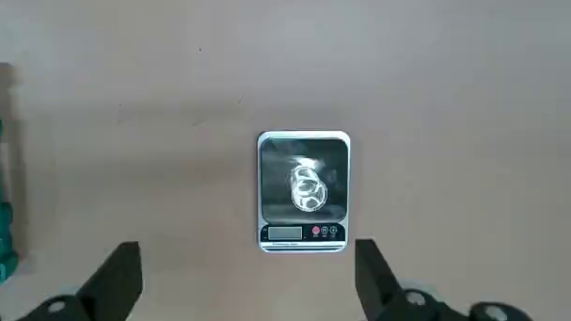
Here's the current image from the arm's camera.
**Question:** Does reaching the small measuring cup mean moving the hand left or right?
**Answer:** Right, that's it.

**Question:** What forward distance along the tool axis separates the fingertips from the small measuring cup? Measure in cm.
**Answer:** 40.4 cm.

